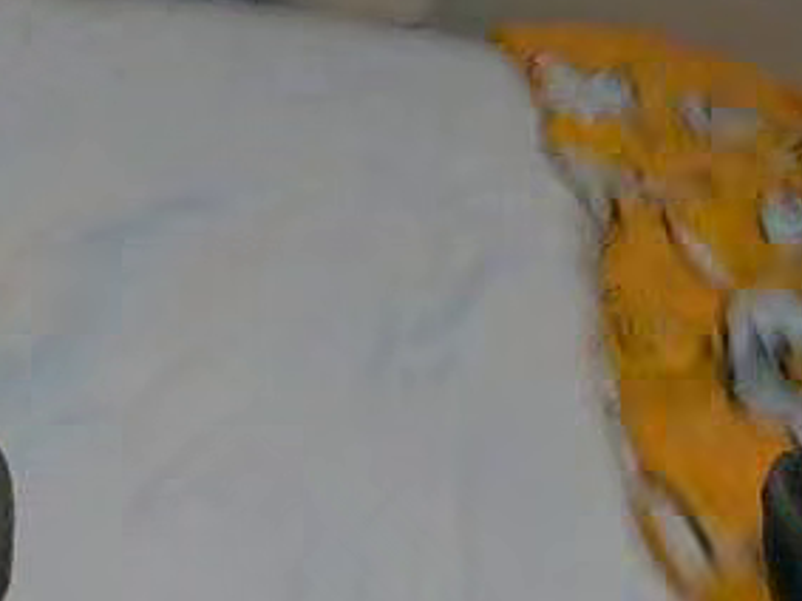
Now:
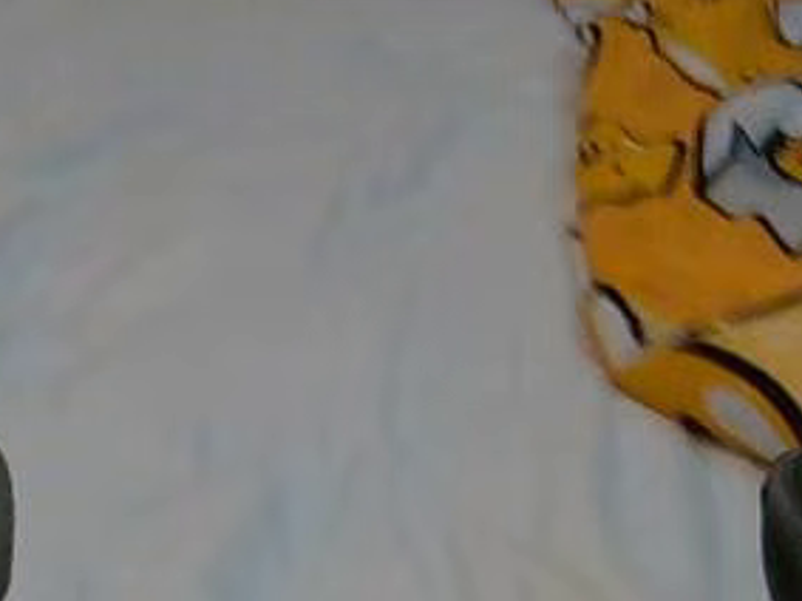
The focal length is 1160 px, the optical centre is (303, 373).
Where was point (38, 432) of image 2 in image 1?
[128, 552]
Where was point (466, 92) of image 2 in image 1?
[488, 238]
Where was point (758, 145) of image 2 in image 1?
[768, 347]
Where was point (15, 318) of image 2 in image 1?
[84, 417]
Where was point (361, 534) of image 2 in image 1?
out of view
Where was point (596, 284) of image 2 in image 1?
[644, 471]
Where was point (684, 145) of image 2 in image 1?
[705, 336]
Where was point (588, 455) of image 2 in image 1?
out of view
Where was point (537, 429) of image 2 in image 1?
out of view
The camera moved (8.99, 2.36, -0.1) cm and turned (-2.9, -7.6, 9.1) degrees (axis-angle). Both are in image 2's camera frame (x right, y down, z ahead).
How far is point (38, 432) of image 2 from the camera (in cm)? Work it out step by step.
Match in image 1: (128, 552)
Lens distortion: small
Without the rotation = (128, 552) rotated by (2.9, 7.6, -9.1) degrees = (309, 504)
Disparity in x = 309 - 38 = 271 px
Pixels from centre = 309 - 303 = 6 px
Depth = (focal length * move right - pixels from centre * move ahead) / disparity = (1160 * 8.99 - 6 * (-0.1)) / 271 = (10428.4 - (-0.6)) / 271 = 10429 / 271 = 38.5 cm
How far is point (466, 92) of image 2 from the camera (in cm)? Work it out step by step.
Match in image 1: (488, 238)
Lens distortion: small
Without the rotation = (488, 238) rotated by (2.9, 7.6, -9.1) degrees = (622, 132)
Disparity in x = 622 - 466 = 156 px
Pixels from centre = 622 - 303 = 319 px
Depth = (focal length * move right - pixels from centre * move ahead) / disparity = (1160 * 8.99 - 319 * (-0.1)) / 156 = (10428.4 - (-31.9)) / 156 = 10460.3 / 156 = 67.1 cm
